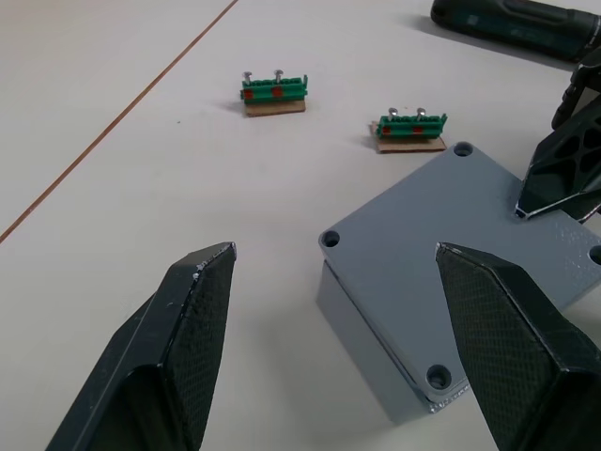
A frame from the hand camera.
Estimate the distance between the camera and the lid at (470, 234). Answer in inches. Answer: approximately 5.2 inches
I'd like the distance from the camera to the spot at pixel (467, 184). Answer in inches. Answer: approximately 5.6 inches
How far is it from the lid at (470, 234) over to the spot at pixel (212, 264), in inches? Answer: approximately 3.8 inches
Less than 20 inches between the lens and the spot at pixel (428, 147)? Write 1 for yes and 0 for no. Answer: 1
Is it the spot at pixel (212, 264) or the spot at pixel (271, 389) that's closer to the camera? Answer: the spot at pixel (212, 264)
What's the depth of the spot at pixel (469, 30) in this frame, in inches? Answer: approximately 12.9 inches
